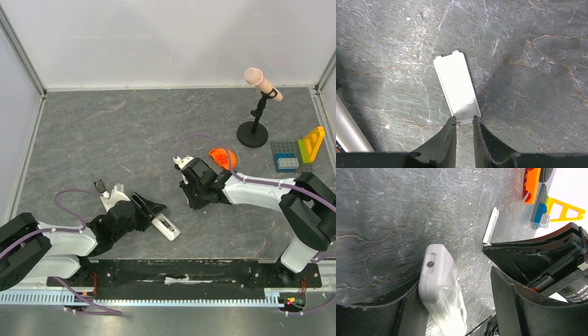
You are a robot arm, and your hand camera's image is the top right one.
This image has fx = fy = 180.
Question: In this picture, the remote seen at (338, 112) is left of the gripper or right?
Answer: Should be left.

Question: How far ahead of your fingertips is the white battery cover seen at (457, 88), counting only the way the gripper faces? (in centimetres)
Answer: About 1.5 cm along the axis.

Question: Where does the white battery cover seen at (457, 88) sit laterally compared with the fingertips? (in centimetres)
Answer: For the white battery cover seen at (457, 88): 0.6 cm left.

